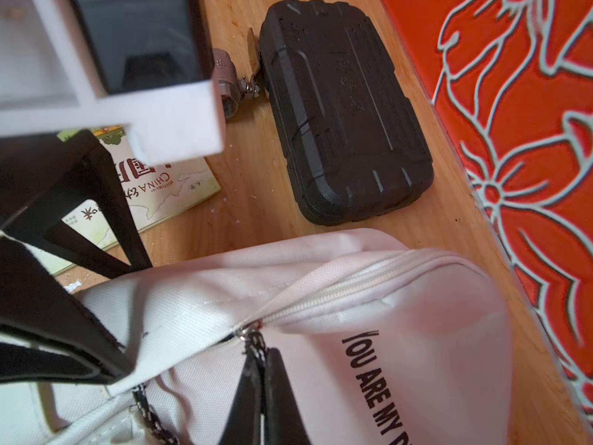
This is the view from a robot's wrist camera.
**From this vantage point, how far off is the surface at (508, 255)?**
about 0.386 metres

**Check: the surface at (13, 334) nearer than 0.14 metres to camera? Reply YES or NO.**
YES

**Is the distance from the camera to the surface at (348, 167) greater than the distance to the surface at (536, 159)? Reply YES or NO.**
NO

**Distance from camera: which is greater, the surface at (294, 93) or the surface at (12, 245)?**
the surface at (294, 93)

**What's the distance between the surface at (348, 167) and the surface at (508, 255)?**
about 0.286 metres

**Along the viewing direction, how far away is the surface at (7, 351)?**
about 0.085 metres

